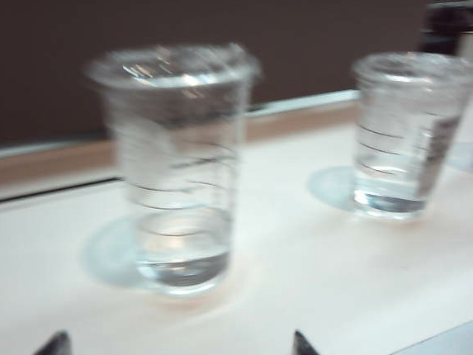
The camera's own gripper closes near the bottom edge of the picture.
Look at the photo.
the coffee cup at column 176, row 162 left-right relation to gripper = left
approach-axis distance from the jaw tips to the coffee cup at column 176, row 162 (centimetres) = 12.3
